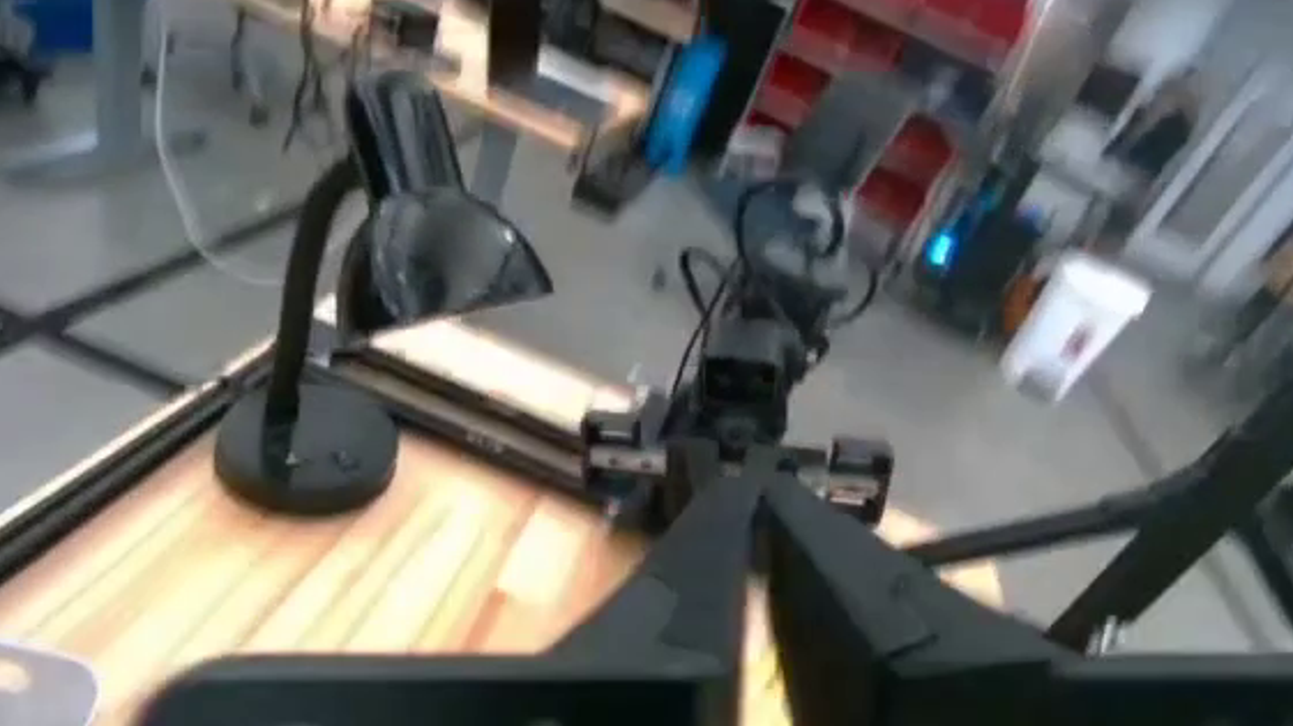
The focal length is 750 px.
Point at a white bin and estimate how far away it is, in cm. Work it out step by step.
Pixel: (1093, 298)
Endpoints: (1037, 393), (1111, 266)
Apparent size = √((1111 - 1037)² + (393 - 266)²) = 147 px
True size ≈ 69.7 cm
Distance = focal length · true size / apparent size = 750 · 69.7 / 147 = 355.6 cm
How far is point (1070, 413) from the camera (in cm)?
368.3
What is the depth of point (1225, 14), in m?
3.922
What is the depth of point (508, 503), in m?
0.623
